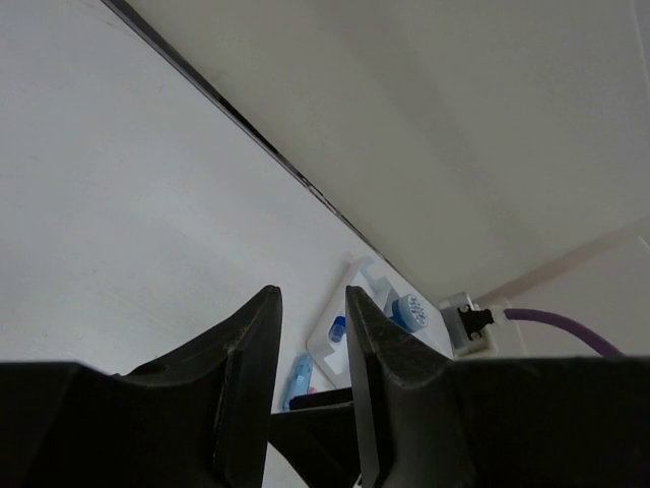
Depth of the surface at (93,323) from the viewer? Roughly 32.3 cm from the viewpoint.
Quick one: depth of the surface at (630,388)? Depth: 3.2 cm.
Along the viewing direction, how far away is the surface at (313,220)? Around 69.8 cm.
